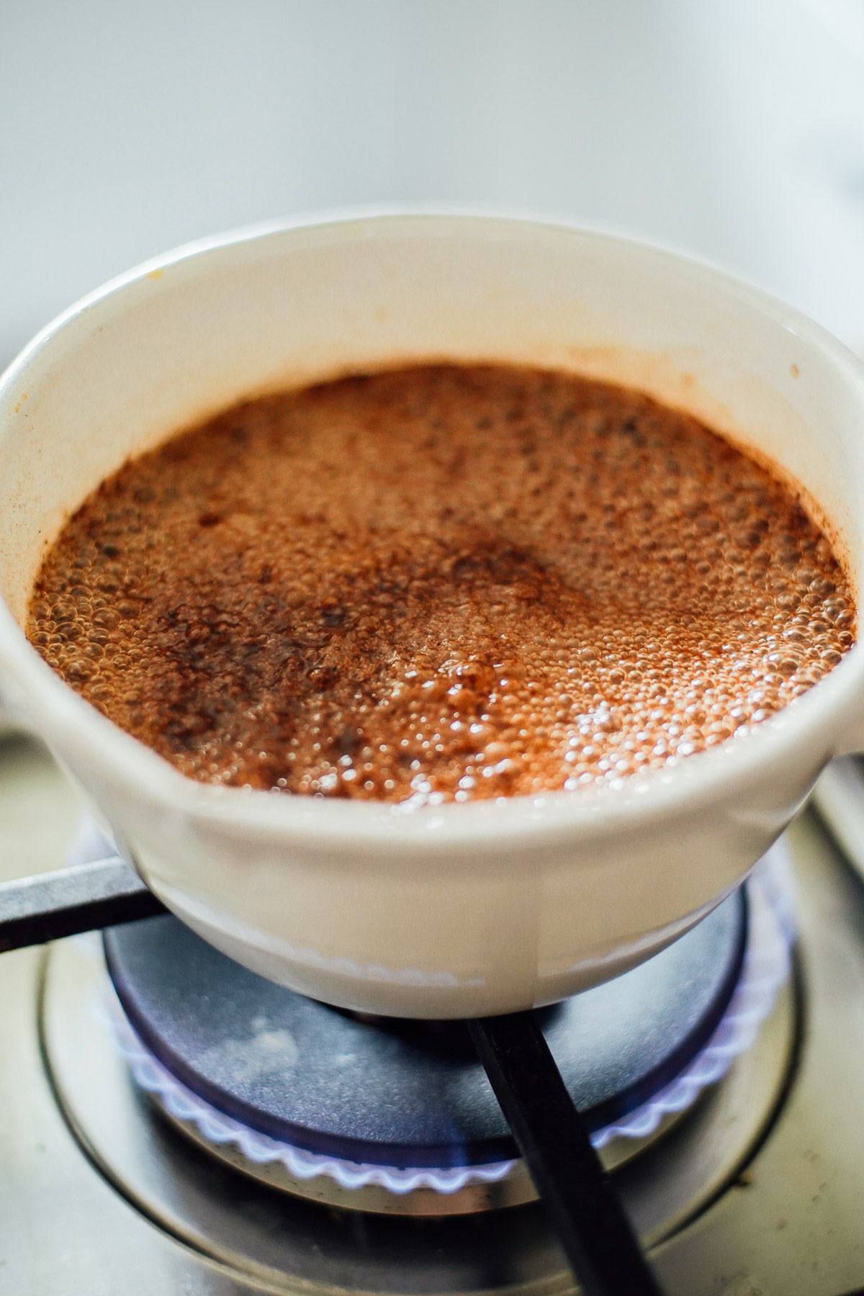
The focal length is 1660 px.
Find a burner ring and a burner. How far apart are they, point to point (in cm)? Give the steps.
Burner ring: at (497, 1174), depth ≈ 22.8 cm
Burner: at (417, 1240), depth ≈ 22.7 cm
Difference across the image ≈ 1.4 cm
Depth difference = 22.8 − 22.7 = 0.1 cm
Distance = √(difference across the image² + depth difference²) = √(1.4² + 0.1²) = 1.4 cm
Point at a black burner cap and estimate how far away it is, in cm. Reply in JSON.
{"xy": [411, 1060], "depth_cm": 24.0}
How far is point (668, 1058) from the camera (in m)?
0.240
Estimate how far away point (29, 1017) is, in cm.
25.6
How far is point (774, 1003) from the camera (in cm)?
25.6
